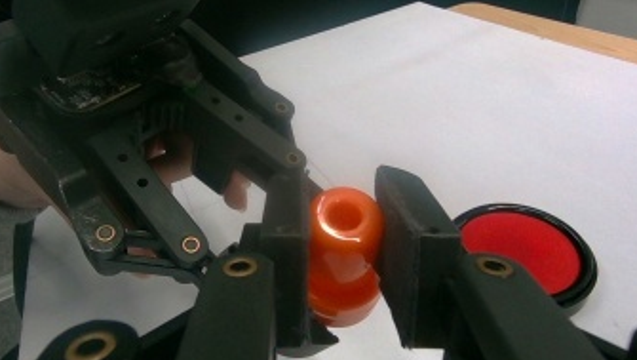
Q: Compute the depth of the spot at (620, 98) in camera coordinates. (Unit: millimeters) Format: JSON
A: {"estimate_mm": 325}
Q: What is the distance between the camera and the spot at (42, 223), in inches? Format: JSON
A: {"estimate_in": 11.2}
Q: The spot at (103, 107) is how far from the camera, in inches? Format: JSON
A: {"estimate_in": 4.7}
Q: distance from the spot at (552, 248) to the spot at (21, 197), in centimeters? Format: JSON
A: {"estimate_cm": 23.9}
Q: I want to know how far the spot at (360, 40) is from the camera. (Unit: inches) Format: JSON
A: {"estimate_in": 19.0}
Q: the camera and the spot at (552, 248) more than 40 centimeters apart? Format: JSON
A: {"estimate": false}
